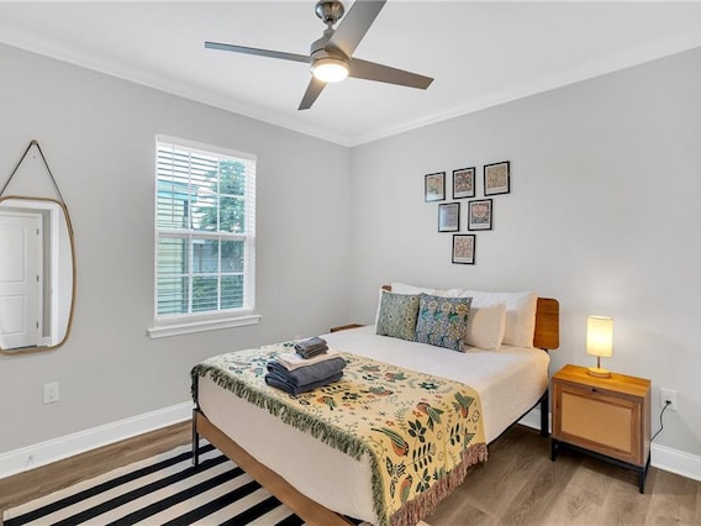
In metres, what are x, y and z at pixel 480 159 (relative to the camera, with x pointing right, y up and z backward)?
(1.15, 0.91, -3.35)

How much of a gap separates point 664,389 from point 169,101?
4.10 m

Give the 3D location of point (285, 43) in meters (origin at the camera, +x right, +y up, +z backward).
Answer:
(-0.42, 1.41, -2.44)

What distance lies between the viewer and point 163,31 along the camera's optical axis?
2.34m

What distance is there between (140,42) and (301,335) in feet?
9.31

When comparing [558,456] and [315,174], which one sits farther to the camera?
[315,174]

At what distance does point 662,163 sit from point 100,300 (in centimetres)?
392

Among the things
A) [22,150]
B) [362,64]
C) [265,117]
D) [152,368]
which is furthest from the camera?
[265,117]

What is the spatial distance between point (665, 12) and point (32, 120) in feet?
12.6

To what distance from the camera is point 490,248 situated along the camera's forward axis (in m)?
3.29

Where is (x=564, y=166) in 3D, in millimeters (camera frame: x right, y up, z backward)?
(1619, 732, -2867)

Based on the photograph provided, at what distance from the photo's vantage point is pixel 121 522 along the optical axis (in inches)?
74.8

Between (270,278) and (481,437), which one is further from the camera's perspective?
(270,278)

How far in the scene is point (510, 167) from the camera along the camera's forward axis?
316cm

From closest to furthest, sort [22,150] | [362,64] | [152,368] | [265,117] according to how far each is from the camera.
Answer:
[362,64], [22,150], [152,368], [265,117]

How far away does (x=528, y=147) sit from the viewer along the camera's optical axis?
10.0 ft

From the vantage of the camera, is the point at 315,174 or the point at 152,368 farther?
the point at 315,174

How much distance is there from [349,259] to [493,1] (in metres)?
2.94

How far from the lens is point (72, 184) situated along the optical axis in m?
2.58

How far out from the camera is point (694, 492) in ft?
7.20

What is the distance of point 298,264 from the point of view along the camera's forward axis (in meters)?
3.99

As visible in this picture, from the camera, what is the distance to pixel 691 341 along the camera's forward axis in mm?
2363

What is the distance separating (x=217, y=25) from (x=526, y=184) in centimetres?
248
